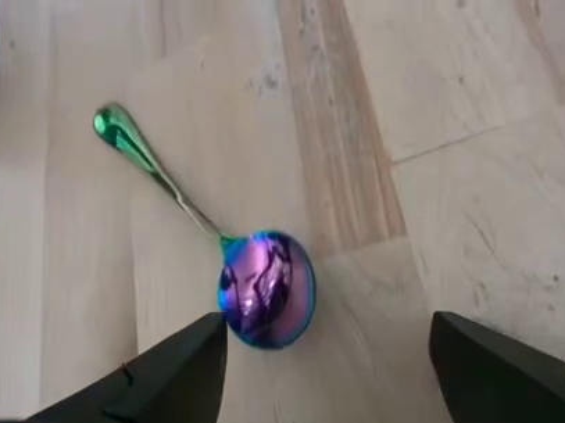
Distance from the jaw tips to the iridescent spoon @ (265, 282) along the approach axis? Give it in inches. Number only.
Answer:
0.3
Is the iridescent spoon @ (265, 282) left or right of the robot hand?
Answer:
left
